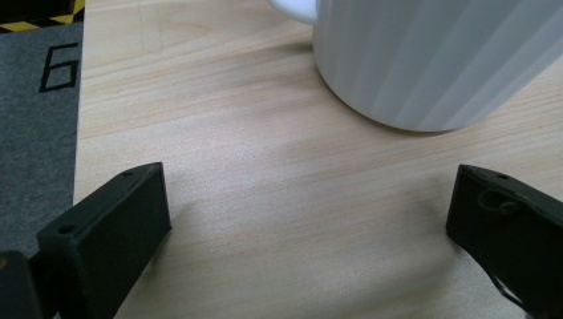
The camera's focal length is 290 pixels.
In this picture, how far from the camera is the spot at pixel x=332, y=80? -> 11.2 centimeters
Report the depth value at the spot at pixel x=502, y=293. -> 8.7 centimeters
Which is closer to where the photo was taken from, the spot at pixel x=198, y=169 or the spot at pixel x=59, y=192? -> the spot at pixel x=198, y=169
What's the distance to the spot at pixel x=302, y=250 from the camera position? -> 9.5 centimeters
Compute the depth of the spot at pixel x=422, y=113 in camera coordinates. -> 9.7 centimeters
How far does the camera sit from the spot at pixel x=381, y=213? -> 10.0 centimeters
